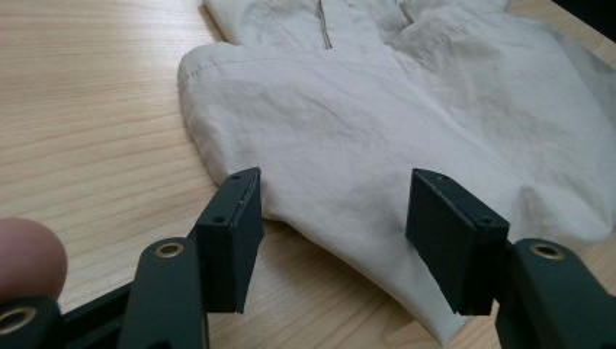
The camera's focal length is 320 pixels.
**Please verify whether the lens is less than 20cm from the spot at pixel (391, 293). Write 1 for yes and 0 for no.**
1

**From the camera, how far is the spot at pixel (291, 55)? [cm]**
17.3cm

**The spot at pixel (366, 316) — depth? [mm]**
117mm

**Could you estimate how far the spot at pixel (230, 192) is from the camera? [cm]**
8.2cm

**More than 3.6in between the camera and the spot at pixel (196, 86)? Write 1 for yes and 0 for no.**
1

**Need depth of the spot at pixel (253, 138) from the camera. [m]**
0.124m

